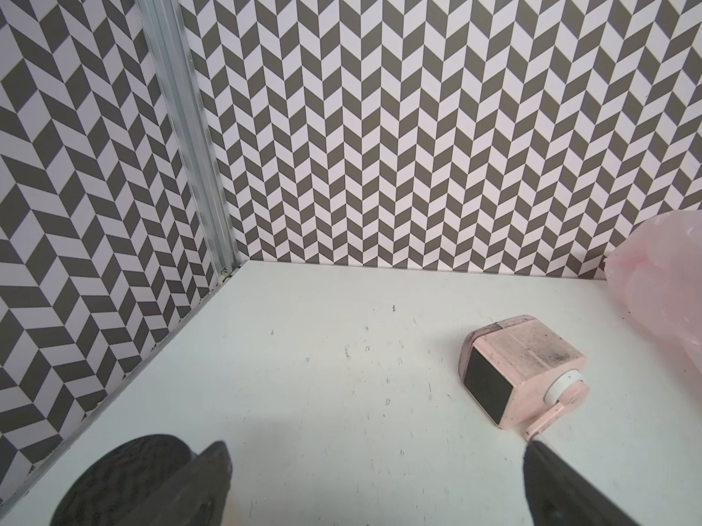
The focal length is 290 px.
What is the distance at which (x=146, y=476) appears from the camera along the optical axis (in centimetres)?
11.1

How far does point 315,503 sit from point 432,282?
301 mm

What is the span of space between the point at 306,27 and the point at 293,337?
341 mm

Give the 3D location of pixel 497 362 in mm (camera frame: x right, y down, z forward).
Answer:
(111, 71, 213)

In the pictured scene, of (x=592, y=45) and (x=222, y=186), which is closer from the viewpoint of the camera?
(x=592, y=45)

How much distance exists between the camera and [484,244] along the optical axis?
0.44 m

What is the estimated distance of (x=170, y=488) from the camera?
7.0cm

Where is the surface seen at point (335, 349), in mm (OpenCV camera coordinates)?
(-15, 88, 307)

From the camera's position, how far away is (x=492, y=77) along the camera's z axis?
0.36 metres

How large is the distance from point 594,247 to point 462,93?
0.942 ft

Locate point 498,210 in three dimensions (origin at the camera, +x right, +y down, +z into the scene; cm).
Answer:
(21.4, -7.0, 42.0)

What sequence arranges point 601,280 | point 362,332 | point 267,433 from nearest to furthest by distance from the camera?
1. point 267,433
2. point 362,332
3. point 601,280

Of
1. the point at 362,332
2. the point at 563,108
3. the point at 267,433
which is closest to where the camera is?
the point at 267,433

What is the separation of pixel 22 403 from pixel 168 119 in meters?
0.33

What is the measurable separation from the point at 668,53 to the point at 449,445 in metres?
0.46

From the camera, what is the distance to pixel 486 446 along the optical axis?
0.699 feet

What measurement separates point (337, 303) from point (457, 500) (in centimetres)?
24.0

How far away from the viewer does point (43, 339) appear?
270mm

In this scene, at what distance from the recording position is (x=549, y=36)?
33.4 centimetres

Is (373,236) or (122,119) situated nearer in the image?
(122,119)

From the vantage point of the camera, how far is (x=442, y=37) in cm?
35.1

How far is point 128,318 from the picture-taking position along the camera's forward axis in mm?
349
